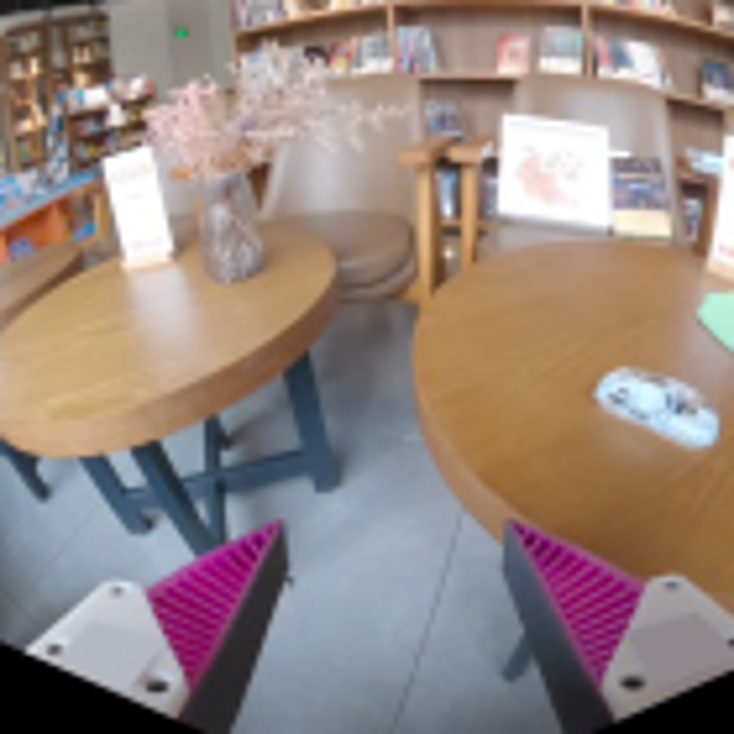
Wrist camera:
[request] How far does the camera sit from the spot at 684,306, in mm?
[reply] 469
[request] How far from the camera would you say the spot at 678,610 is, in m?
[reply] 0.077
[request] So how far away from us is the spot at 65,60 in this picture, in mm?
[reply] 3753
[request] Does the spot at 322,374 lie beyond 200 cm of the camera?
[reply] no
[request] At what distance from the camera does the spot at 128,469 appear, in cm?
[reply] 108.5
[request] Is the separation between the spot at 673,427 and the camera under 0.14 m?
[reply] no
